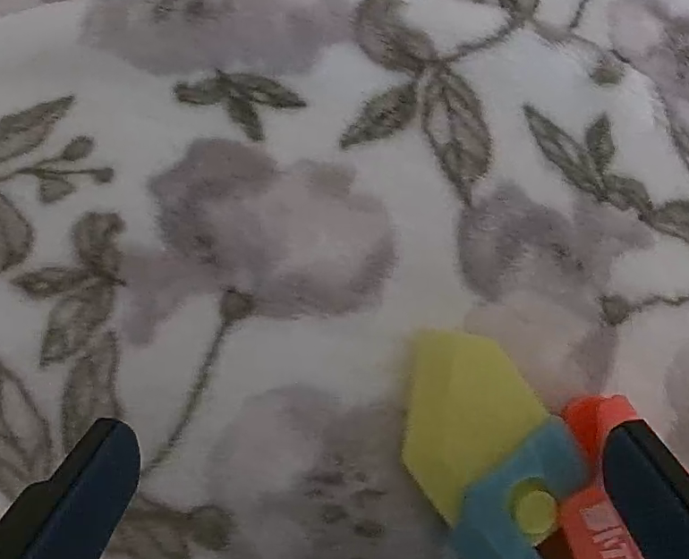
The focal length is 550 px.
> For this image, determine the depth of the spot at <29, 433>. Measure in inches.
The camera is 4.9 inches from the spot at <29, 433>.
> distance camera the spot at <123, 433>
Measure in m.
It's roughly 0.102 metres from the lens.
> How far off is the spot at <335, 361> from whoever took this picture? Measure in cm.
Estimated at 13.5 centimetres.
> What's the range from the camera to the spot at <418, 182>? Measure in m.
Around 0.146 metres.
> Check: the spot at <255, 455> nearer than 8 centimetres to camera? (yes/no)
no
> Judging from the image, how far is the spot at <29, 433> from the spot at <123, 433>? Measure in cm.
It's about 4.7 centimetres.
